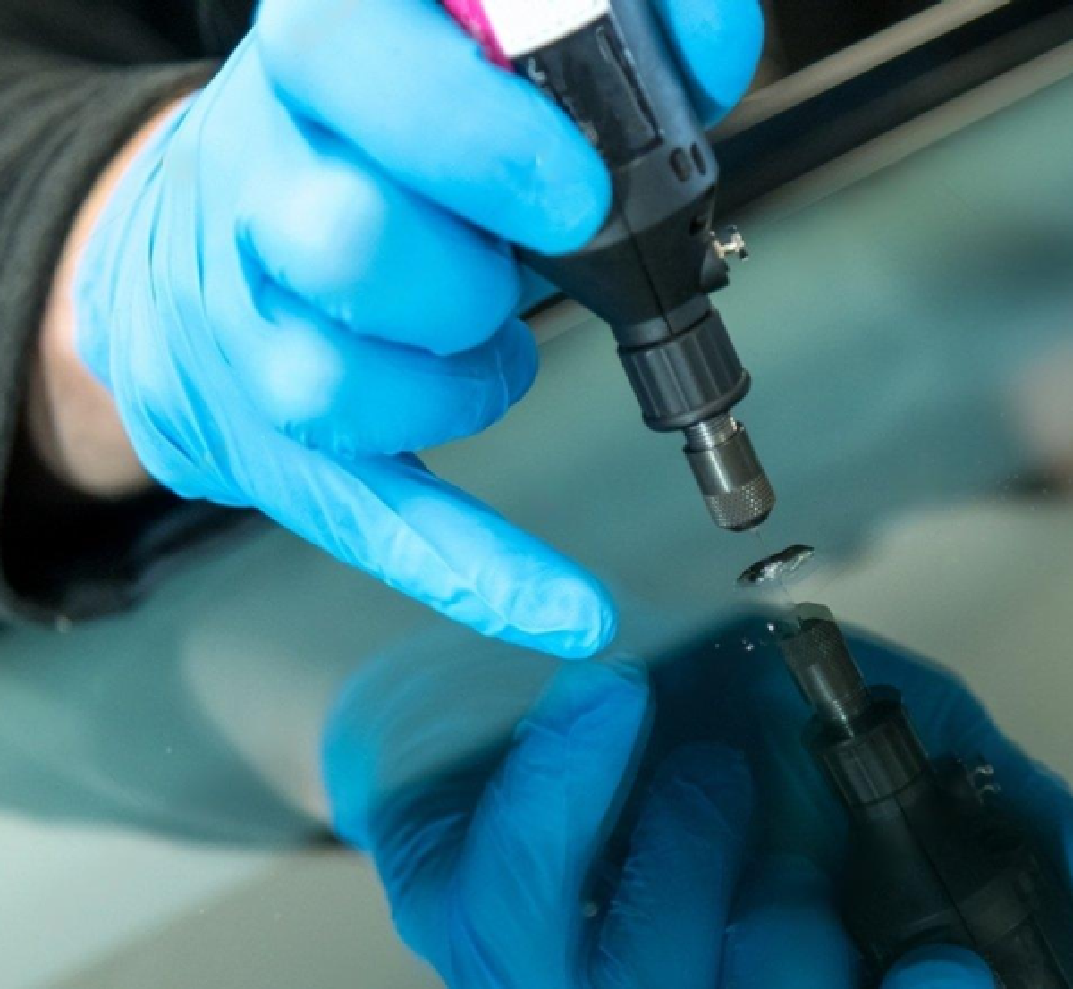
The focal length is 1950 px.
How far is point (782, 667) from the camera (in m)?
0.322
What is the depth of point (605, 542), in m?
0.381
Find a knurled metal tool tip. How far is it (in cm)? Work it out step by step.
Location: (730, 474)
Endpoints: (707, 421), (753, 528)
Apparent span = √((753 − 707)² + (528 − 421)²) = 116 px
True span ≈ 1.9 cm
Distance from the camera = focal length × true span / apparent span = 1950 × 1.9 / 116 = 31.9 cm
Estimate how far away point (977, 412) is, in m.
0.368
